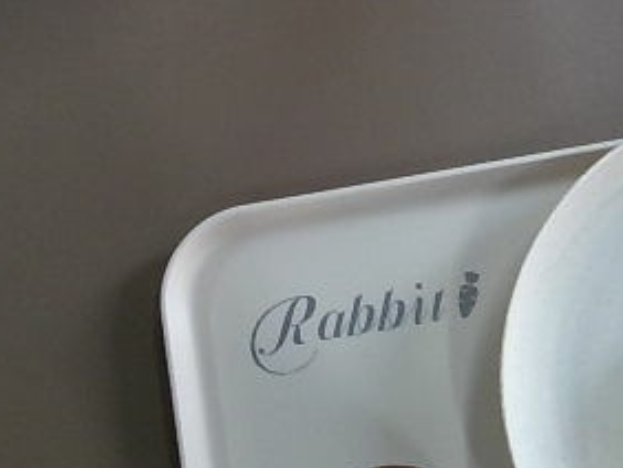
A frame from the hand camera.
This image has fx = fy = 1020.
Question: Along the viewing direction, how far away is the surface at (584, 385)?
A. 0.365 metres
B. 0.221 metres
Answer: A.

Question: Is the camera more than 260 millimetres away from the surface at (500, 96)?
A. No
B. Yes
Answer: B.

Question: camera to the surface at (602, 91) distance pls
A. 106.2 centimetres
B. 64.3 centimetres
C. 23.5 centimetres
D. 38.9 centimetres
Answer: D.

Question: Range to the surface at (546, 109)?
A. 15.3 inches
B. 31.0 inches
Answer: A.

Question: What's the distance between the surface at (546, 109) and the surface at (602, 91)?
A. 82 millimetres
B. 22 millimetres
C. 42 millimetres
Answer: B.

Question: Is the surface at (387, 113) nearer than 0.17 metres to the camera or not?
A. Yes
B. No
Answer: B.

